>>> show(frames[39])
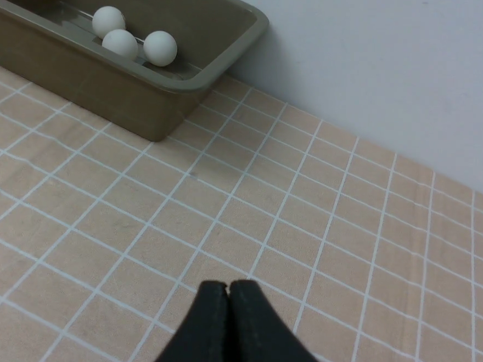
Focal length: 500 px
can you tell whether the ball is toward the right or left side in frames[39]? left
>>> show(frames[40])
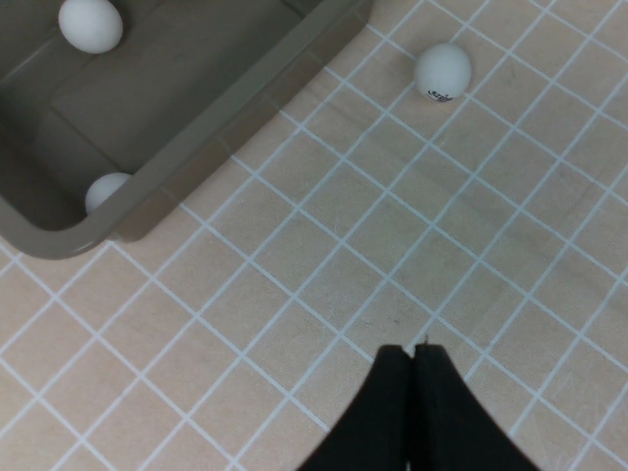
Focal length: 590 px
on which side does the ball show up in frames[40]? right
